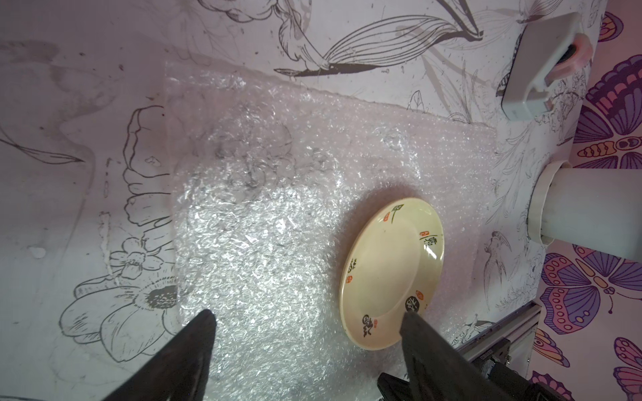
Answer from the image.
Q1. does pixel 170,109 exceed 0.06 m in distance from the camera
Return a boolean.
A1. true

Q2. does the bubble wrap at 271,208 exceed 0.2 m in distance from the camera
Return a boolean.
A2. false

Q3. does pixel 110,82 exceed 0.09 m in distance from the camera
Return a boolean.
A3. true

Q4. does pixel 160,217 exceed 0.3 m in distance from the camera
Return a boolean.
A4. false

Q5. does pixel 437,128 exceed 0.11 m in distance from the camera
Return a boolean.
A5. true

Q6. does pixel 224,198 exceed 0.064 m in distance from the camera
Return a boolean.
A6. true

